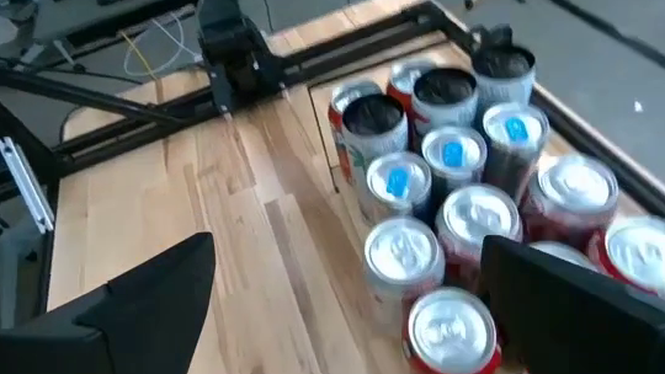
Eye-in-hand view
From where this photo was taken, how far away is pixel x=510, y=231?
Roughly 11.6 inches from the viewpoint.
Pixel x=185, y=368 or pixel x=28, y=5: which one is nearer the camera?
Pixel x=185, y=368 is in front.
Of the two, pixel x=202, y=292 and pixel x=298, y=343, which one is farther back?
The more distant is pixel x=298, y=343.
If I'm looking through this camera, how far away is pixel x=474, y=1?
90.3 inches or so.
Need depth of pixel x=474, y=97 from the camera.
I'd say 13.4 inches.
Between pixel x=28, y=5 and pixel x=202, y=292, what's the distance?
About 126.7 inches apart.
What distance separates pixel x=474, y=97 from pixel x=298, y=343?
About 12.2 inches, straight-line.
